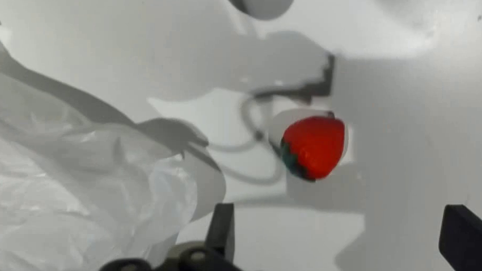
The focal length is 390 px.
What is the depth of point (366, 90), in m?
0.28
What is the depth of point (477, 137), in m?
0.29
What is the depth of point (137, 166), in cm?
25.8
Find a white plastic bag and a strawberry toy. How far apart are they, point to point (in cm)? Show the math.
White plastic bag: at (122, 205), depth ≈ 27.5 cm
Strawberry toy: at (312, 141), depth ≈ 26.1 cm
Offset across the image ≈ 14.0 cm
Depth offset = 27.5 - 26.1 = 1.4 cm
Straight-line distance = sqrt(offset across the image^2 + depth offset^2) = sqrt(14.0^2 + 1.4^2) = 14.1 cm
